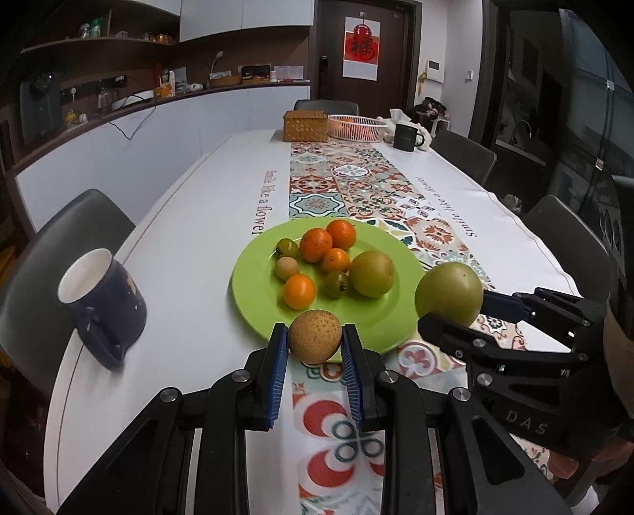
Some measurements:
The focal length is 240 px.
What's the depth to the woven box at pixel (305, 126)? In cm, please.
About 74.4 cm.
i need the depth for the pink basket at pixel (358, 128)
In cm, please.
About 77.6 cm.
I'd like the distance from the camera to the black mug at pixel (406, 137). In cm, please.
About 75.8 cm.
Compute the depth of the large yellow-green fruit at pixel (371, 273) in camera coordinates. In cm, please.
About 23.5 cm.
what is distance of the green plate at pixel (404, 254) to the camera
In cm, please.
About 29.9 cm.
Guess how far the patterned table runner at pixel (323, 417) is from the lens. In cm, please.
About 17.2 cm.
